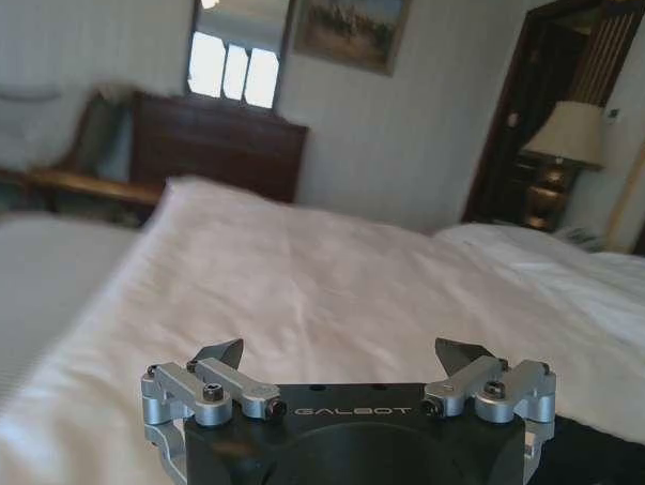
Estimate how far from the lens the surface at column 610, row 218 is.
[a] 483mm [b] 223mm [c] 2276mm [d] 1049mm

c

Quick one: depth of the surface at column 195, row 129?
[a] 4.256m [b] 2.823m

b

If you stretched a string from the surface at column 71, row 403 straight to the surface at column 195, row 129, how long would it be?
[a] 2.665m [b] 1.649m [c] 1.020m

a

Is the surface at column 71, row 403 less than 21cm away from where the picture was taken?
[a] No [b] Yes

a

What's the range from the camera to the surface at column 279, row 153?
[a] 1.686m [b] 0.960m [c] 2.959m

c

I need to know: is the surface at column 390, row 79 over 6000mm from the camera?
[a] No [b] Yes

a

